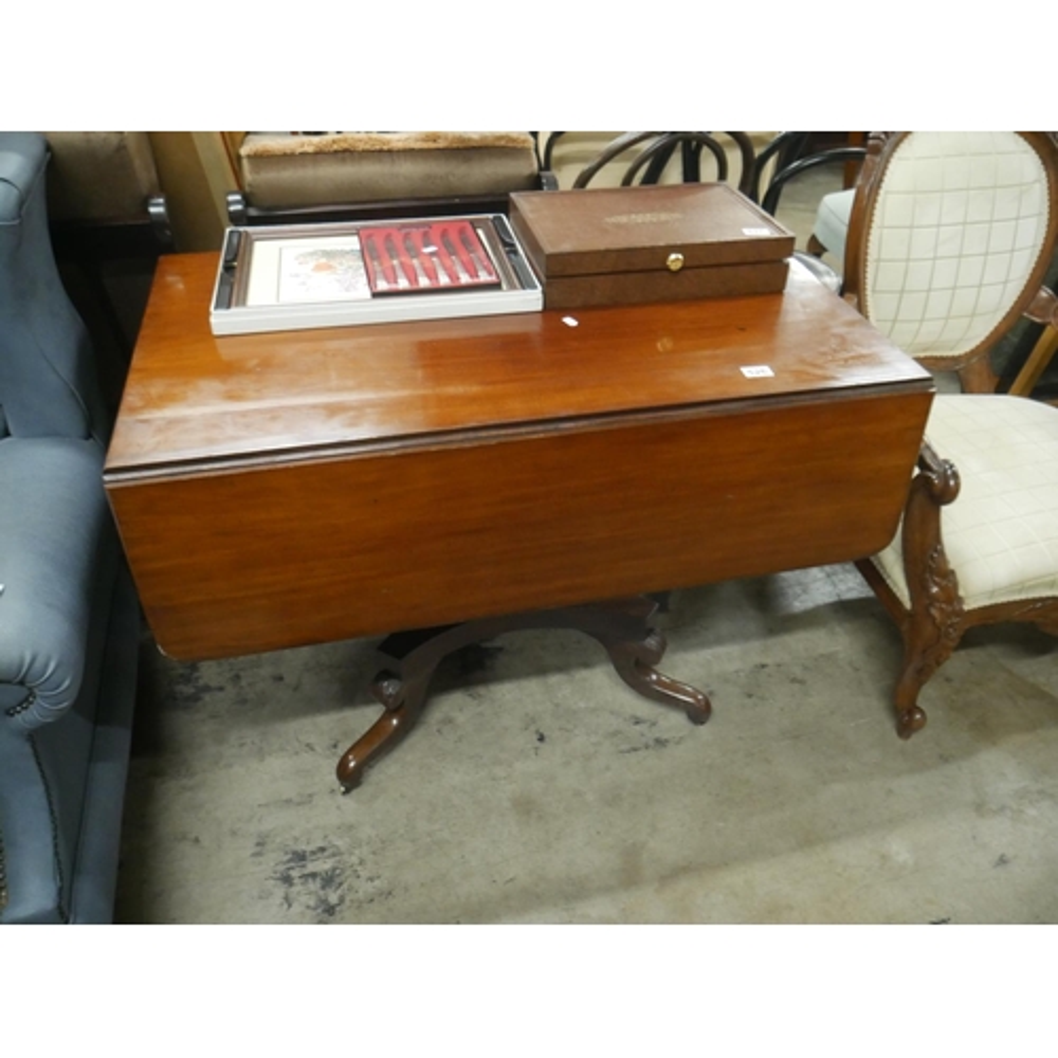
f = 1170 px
Input: What's the depth to point (x=381, y=460)?
Output: approx. 1.43 m
Input: From where this photo was taken, how far away is the table top?
Output: approx. 1.53 m
Input: Give me the range from the camera to point (x=1040, y=659).
Output: approx. 2.13 m
